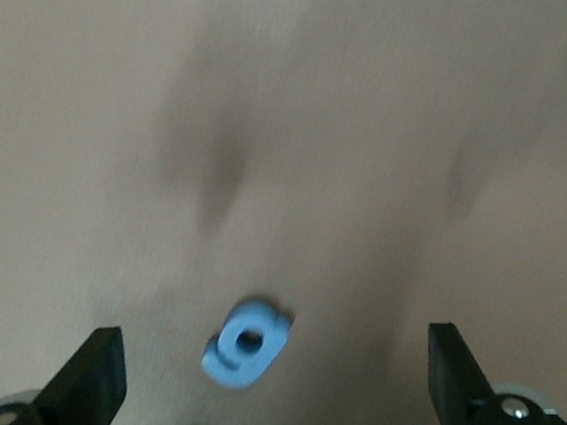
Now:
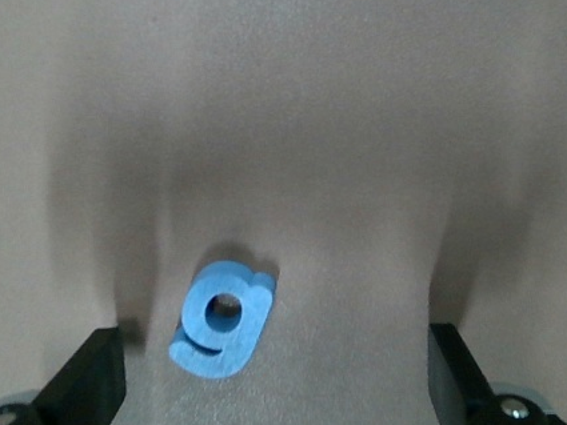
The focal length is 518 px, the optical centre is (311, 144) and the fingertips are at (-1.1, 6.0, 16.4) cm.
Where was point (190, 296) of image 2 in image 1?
[227, 327]
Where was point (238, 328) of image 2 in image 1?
[258, 354]
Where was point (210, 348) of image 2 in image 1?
[233, 365]
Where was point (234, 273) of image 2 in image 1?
[263, 314]
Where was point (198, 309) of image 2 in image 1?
[231, 337]
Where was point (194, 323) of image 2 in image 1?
[226, 345]
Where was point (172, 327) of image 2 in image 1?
[203, 342]
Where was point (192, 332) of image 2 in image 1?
[223, 351]
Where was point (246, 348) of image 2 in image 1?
[259, 368]
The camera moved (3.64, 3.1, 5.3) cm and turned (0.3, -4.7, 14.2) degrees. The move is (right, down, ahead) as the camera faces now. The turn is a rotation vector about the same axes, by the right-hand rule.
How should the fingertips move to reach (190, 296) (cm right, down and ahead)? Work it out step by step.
Same point in image 1: (227, 327)
Lens distortion: small
Without the rotation = (227, 327) rotated by (-0.3, 4.7, -14.2) degrees = (317, 339)
Parallax in x = 317 - 190 = 127 px
Pixels from centre = 317 - 311 = 6 px
Depth = (focal length * move right - pixels from centre * move ahead) / parallax = (518 * 3.64 - 6 * 5.3) / 127 = (1885.52 - 31.8) / 127 = 1853.72 / 127 = 14.6 cm
Right of the camera = (x - centre x) * depth / focal length = (190 - 311) * 14.6 / 518 = -3.4 cm
Down from the camera = (y - centre y) * depth / focal length = (296 - 144) * 14.6 / 518 = 4.3 cm
From the fingertips = (right, down, depth) - fingertips = (-3.4, 4.3, 14.6) - (-1.1, 6.0, 16.4) = (-2.3, -1.7, -1.8) cm
Would the fingertips close on that exact spot? no
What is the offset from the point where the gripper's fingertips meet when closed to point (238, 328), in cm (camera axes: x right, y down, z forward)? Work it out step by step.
Same point in image 1: (258, 354)
Lens distortion: small
Without the rotation = (258, 354) rotated by (-0.3, 4.7, -14.2) degrees = (354, 358)
Parallax in x = 354 - 238 = 116 px
Pixels from centre = 354 - 311 = 43 px
Depth = (focal length * move right - pixels from centre * move ahead) / parallax = (518 * 3.64 - 43 * 5.3) / 116 = (1885.52 - 227.9) / 116 = 1657.62 / 116 = 14.3 cm
Right of the camera = (x - centre x) * depth / focal length = (238 - 311) * 14.3 / 518 = -2.0 cm
Down from the camera = (y - centre y) * depth / focal length = (328 - 144) * 14.3 / 518 = 5.1 cm
From the fingertips = (right, down, depth) - fingertips = (-2.0, 5.1, 14.3) - (-1.1, 6.0, 16.4) = (-0.9, -0.9, -2.1) cm
Would the fingertips close on that exact spot? maybe
